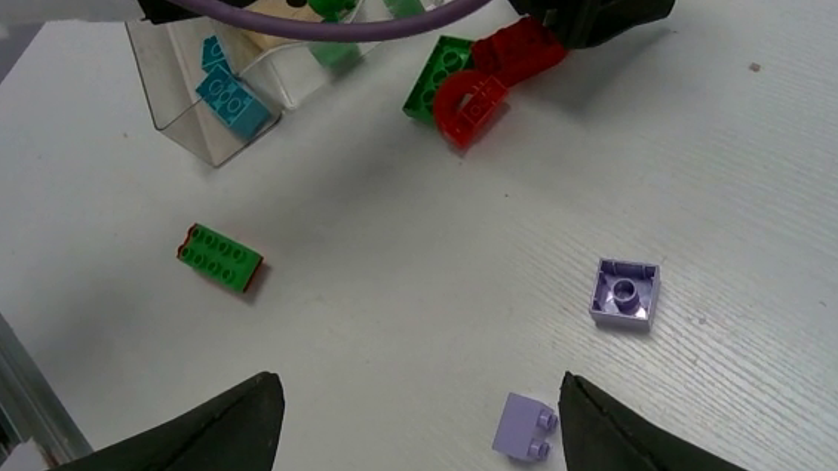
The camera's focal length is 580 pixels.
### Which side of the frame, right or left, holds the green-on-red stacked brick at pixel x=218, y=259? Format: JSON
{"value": "left"}

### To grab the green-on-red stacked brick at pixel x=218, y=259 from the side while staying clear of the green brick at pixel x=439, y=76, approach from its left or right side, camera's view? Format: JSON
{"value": "left"}

